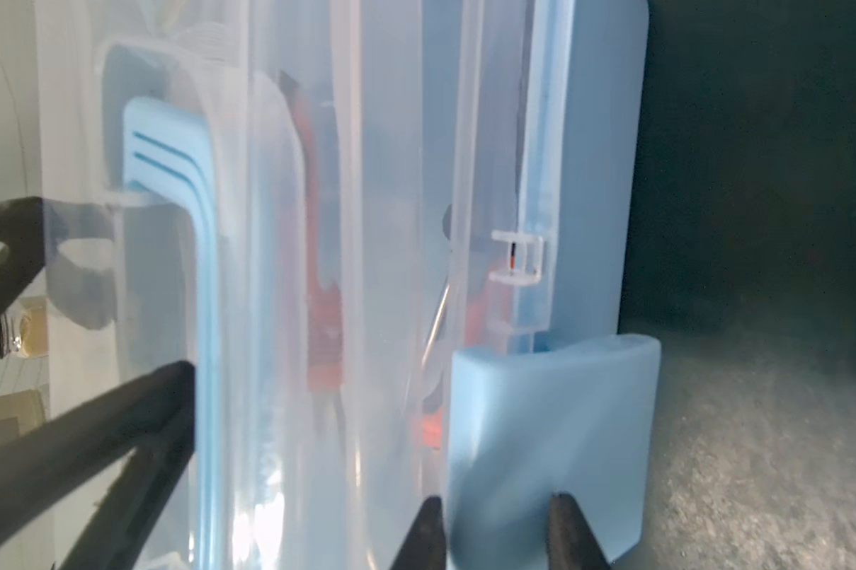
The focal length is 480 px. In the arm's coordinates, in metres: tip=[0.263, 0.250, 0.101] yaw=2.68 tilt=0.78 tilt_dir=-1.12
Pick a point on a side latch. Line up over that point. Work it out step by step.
Side latch: pixel (559, 421)
Going straight down, the gripper lands at: (479, 532)
Error right in the picture ~ 0.012 m
Error up in the picture ~ 0.021 m
Picture right, in the arm's axes = (cos(yaw), sin(yaw)) = (cos(2.68), sin(2.68)) = (-0.895, 0.445)
Picture up, in the arm's axes = (-sin(yaw), cos(yaw)) = (-0.445, -0.895)
Move = error right * picture right + error up * picture up = 0.012 * (-0.895, 0.445) + 0.021 * (-0.445, -0.895) = (-0.020, -0.013) m
Target = tip + move = (0.263, 0.250) + (-0.020, -0.013) = (0.243, 0.237) m
Length of the move = sqrt((-0.020)**2 + (-0.013)**2) = 0.024 m
Already lined up (within 0.02 m)? 0.024 >= 0.02, so no
